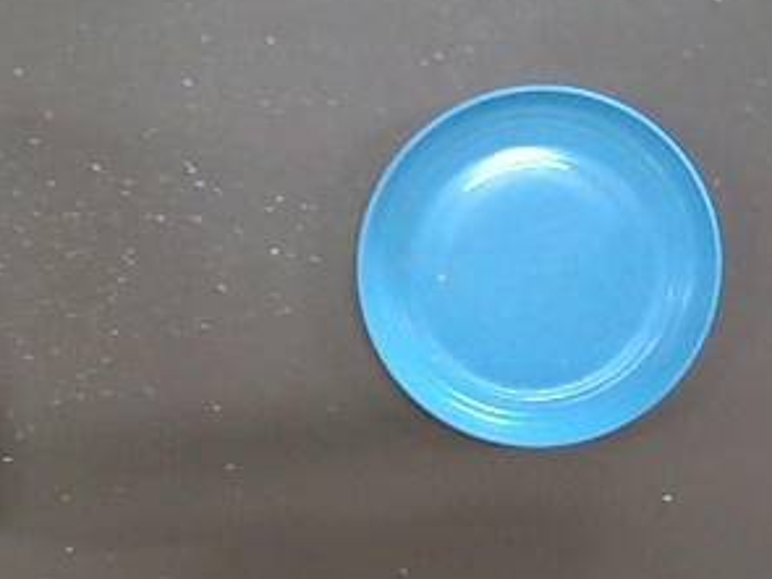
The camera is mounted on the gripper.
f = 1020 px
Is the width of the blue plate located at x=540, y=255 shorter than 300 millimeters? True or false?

true

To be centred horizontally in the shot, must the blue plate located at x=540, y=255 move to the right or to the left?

left

